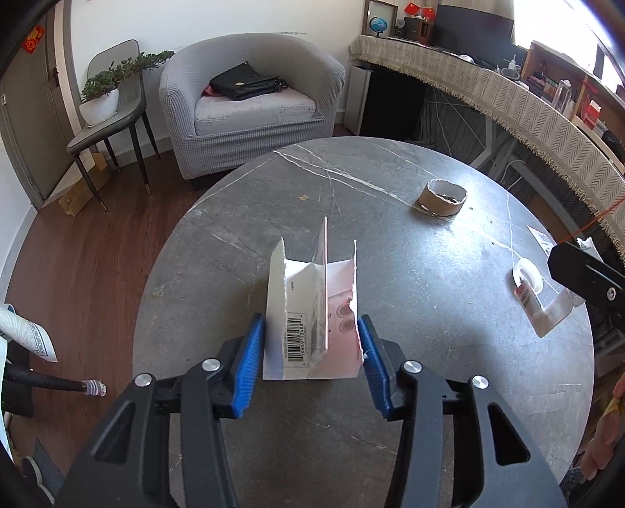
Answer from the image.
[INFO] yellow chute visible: no
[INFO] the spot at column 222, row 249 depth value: 16.5 cm
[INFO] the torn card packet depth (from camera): 12.4 cm
